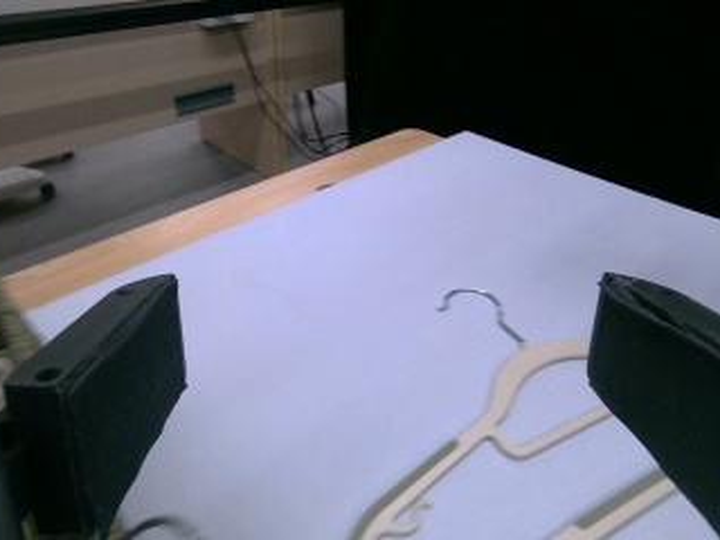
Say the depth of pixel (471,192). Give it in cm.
About 58.0 cm
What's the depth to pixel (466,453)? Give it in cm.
About 30.3 cm
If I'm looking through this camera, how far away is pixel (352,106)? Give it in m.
About 1.590 m
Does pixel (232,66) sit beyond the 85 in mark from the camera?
No
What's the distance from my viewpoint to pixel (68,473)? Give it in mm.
About 60 mm
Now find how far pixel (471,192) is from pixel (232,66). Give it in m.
About 1.230 m
